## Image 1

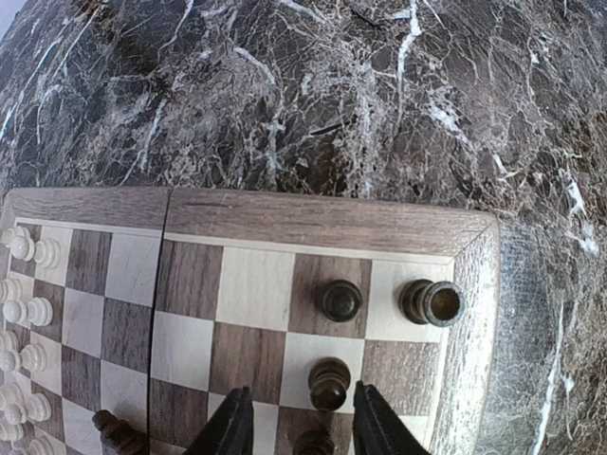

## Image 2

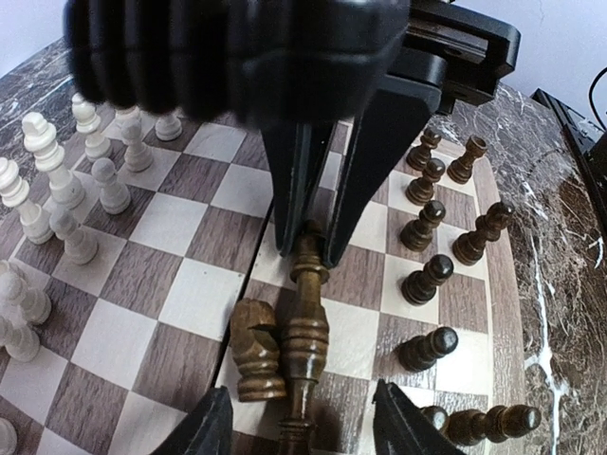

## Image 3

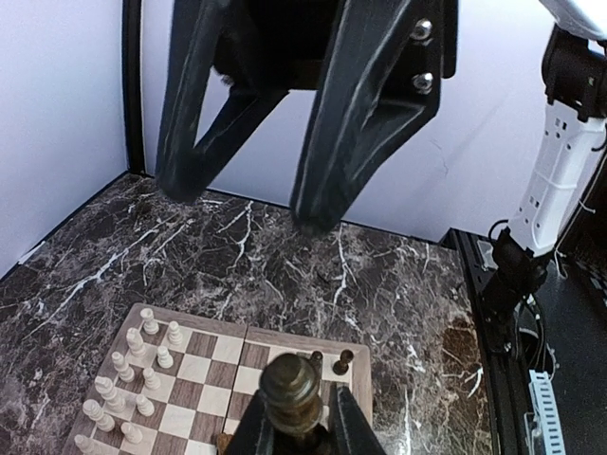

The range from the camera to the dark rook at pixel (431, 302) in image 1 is 8.7 centimeters.
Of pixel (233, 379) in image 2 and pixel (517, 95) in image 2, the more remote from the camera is pixel (517, 95) in image 2.
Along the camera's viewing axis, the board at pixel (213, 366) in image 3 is 31.0 centimeters out.
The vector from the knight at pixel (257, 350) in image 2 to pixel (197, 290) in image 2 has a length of 4.1 centimeters.
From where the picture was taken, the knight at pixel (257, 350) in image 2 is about 10.4 centimeters away.
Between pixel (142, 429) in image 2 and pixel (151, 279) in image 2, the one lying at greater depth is pixel (151, 279) in image 2.
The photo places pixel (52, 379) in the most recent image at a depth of 27.0 centimeters.
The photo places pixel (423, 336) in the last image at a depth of 40.7 centimeters.
